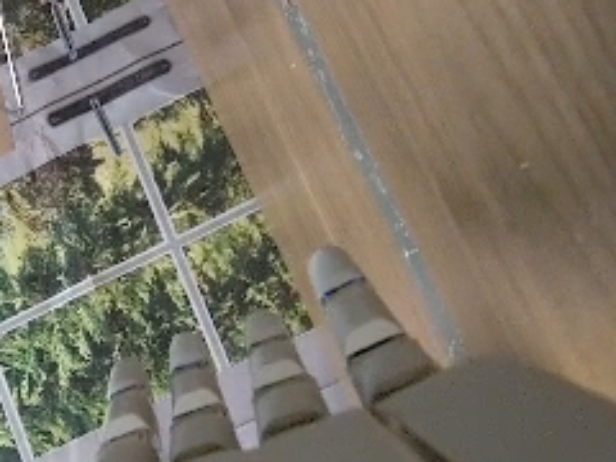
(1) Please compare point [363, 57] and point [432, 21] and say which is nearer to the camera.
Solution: Point [432, 21] is closer.
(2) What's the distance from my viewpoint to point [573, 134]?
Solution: I'd estimate 17.0 centimetres.
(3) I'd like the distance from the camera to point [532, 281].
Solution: Looks like 21.0 centimetres.
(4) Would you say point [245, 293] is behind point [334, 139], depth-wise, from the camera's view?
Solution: Yes
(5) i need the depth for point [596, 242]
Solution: About 17.8 centimetres.
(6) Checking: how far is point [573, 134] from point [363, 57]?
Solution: About 9.7 centimetres, straight-line.
